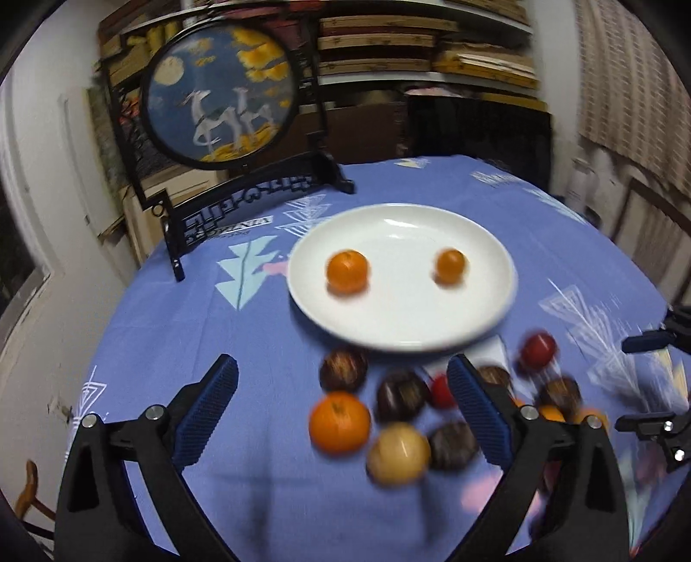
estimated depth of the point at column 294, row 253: 30.8 cm
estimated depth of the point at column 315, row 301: 27.4 cm
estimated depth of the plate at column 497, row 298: 23.5 cm
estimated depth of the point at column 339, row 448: 15.1 cm
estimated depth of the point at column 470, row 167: 59.2 cm
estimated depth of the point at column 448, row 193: 47.7 cm
